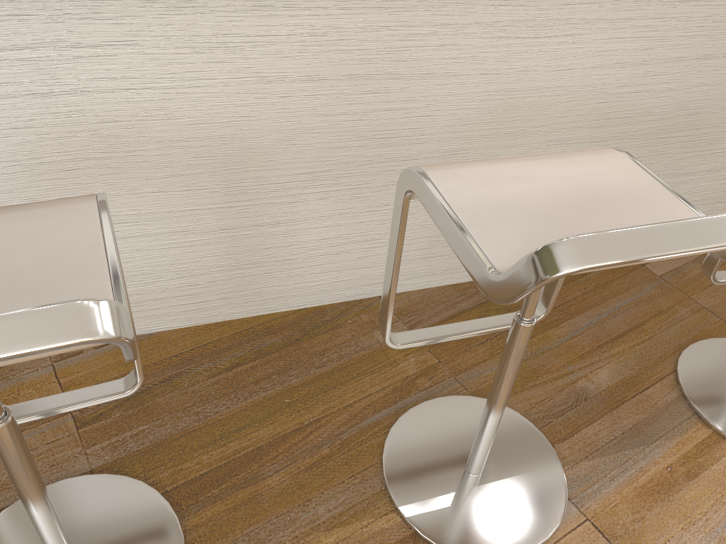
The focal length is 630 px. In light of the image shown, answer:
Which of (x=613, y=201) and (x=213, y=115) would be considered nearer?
(x=613, y=201)

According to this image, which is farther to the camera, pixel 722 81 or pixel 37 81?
pixel 722 81

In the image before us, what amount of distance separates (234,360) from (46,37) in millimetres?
852

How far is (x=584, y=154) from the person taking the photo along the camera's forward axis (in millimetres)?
1086

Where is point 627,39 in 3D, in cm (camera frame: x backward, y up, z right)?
(-156, 58, 66)

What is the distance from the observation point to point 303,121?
56.2 inches

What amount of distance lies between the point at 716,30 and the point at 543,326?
90 cm

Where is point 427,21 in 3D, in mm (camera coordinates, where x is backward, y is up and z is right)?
(-1368, 545, 141)

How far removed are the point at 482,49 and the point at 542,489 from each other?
39.7 inches

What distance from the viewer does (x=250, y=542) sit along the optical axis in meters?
1.27

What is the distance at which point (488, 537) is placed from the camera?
4.28ft

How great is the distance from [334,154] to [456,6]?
424 millimetres

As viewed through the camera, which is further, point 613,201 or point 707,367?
point 707,367

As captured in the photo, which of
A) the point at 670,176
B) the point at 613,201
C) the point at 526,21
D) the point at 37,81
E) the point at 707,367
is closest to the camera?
the point at 613,201

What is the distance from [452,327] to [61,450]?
0.91 metres

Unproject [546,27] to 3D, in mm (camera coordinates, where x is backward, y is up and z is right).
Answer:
(-1468, 572, 428)

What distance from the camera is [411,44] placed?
1390 millimetres

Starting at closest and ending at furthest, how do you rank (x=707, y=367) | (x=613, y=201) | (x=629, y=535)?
1. (x=613, y=201)
2. (x=629, y=535)
3. (x=707, y=367)

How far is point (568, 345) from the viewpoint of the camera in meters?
1.77

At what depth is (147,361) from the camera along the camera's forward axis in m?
1.61

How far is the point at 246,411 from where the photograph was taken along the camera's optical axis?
1.51 meters

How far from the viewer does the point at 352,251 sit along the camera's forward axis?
1724 millimetres

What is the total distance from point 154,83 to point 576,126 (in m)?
1.08
